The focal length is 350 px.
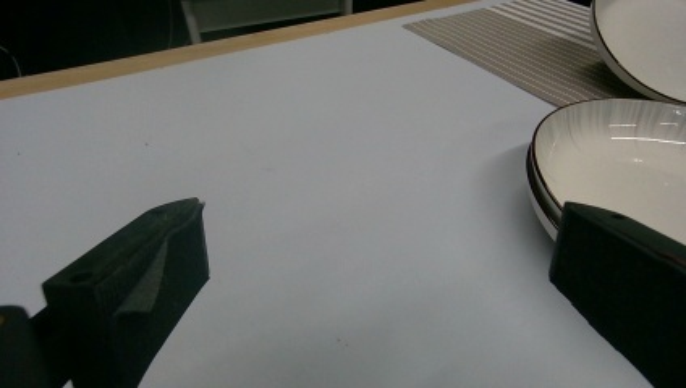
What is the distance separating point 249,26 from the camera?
62.84 inches

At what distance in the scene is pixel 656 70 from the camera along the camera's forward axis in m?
0.334

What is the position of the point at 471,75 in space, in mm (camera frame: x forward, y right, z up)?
(366, 134, 125)

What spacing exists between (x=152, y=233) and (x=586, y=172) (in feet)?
0.876

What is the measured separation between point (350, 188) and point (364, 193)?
1.1cm

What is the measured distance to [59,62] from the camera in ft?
4.419

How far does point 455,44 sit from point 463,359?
370mm

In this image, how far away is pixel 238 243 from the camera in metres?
0.209

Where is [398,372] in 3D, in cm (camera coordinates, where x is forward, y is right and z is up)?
(15.9, 2.5, -8.1)

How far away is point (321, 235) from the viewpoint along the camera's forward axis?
0.214 meters

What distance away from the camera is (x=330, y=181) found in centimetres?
24.9

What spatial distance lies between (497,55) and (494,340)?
34.0cm

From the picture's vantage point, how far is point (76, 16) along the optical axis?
4.140 ft

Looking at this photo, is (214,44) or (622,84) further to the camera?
(214,44)

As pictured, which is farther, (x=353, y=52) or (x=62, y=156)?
(x=353, y=52)

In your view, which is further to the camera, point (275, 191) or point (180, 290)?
point (275, 191)

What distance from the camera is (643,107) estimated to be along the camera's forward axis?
24.9cm
